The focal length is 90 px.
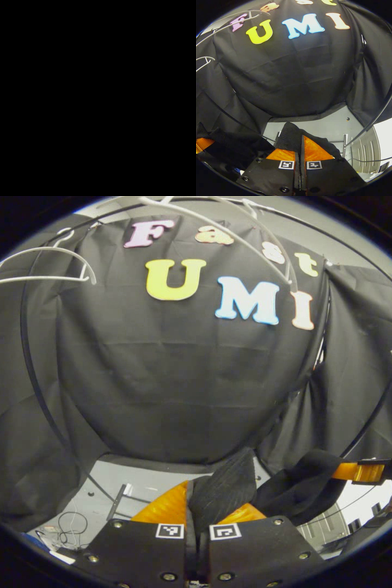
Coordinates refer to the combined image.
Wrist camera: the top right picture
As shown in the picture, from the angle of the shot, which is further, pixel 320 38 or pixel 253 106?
pixel 253 106

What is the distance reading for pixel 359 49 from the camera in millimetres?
530

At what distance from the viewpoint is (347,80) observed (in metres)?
0.777

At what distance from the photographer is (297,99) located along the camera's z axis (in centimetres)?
93.9

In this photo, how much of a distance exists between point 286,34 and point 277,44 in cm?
12.5

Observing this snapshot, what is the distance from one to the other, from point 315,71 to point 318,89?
8.51 inches

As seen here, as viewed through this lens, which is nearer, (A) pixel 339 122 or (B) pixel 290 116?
(A) pixel 339 122

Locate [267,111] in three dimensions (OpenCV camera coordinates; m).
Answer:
(-0.349, 0.190, 1.092)

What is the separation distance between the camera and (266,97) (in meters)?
0.968

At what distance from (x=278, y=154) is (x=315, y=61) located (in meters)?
0.777

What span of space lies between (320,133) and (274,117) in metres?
0.659

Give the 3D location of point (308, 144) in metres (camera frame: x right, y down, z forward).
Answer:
(0.020, 0.076, 0.109)

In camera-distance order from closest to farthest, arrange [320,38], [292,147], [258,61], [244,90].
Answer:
[292,147] → [320,38] → [258,61] → [244,90]

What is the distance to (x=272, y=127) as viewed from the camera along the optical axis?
1.077 metres

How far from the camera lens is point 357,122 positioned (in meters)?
0.708

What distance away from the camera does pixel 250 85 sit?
909mm

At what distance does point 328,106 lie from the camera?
0.978 m
